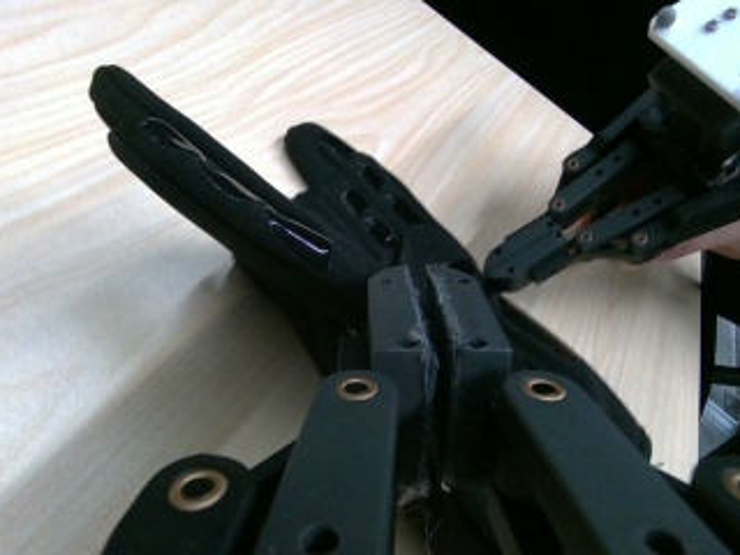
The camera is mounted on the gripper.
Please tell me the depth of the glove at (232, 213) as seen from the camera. 12.7 centimetres.
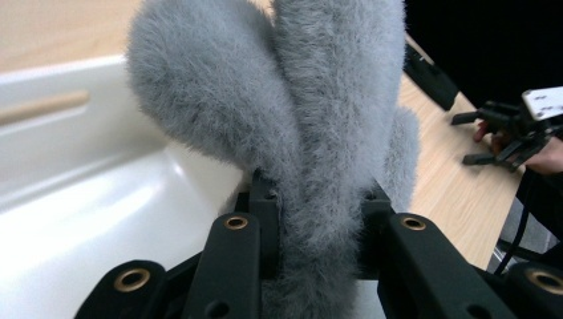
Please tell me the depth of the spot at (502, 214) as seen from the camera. 47.5 centimetres.
